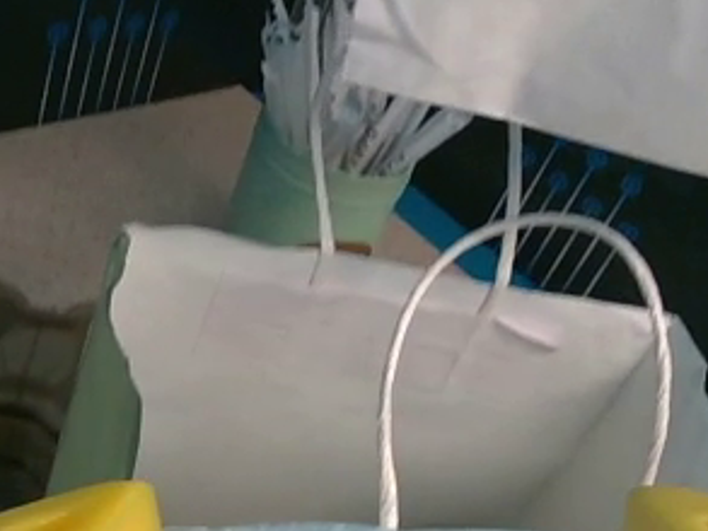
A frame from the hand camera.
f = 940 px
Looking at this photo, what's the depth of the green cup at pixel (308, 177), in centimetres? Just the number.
57.4

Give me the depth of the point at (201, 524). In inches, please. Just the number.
15.6

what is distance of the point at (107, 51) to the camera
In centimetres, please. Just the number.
76.5

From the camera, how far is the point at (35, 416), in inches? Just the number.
17.4

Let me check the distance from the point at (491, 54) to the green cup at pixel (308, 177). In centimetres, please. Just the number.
36.1

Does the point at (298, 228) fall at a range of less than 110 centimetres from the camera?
Yep.

